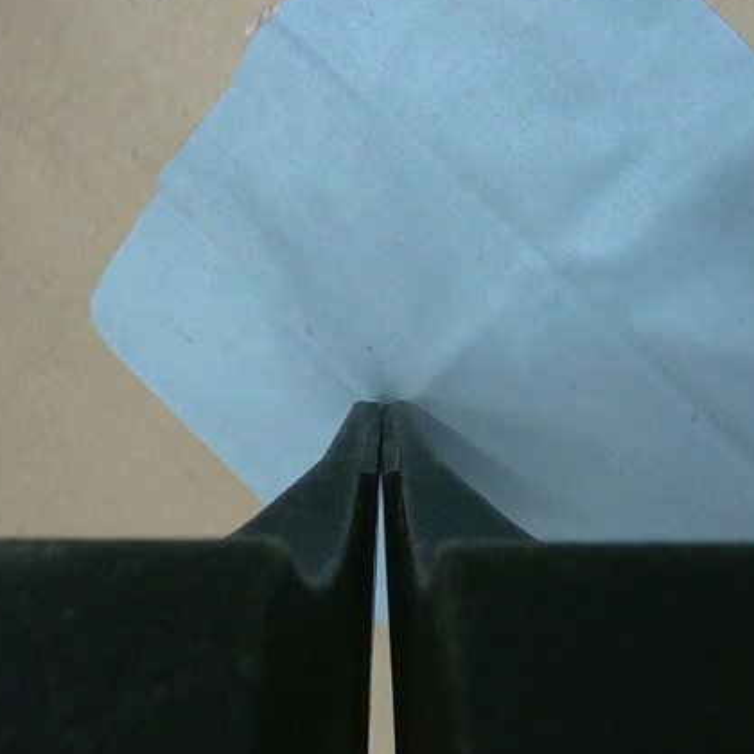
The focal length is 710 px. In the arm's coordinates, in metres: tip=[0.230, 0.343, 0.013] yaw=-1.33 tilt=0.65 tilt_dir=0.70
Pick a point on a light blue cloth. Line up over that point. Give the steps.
Light blue cloth: at (496, 187)
Where the gripper would land: (389, 406)
Offset right in the picture ≈ 0.022 m
Offset up in the picture ≈ 0.047 m
Picture right, in the arm's axes = (cos(yaw), sin(yaw)) = (cos(-1.33), sin(-1.33)) = (0.238, -0.971)
Picture up, in the arm's axes = (-sin(yaw), cos(yaw)) = (0.971, 0.238)
Move = offset right × picture right + offset up × picture up = 0.022 × (0.238, -0.971) + 0.047 × (0.971, 0.238) = (0.051, -0.010) m
Target = tip + move = (0.230, 0.343) + (0.051, -0.010) = (0.281, 0.333) m
Distance to move = √(0.051² + (-0.010)²) = 0.052 m
Lined up before the move (within 0.02 m)? 0.052 ≥ 0.02, so no
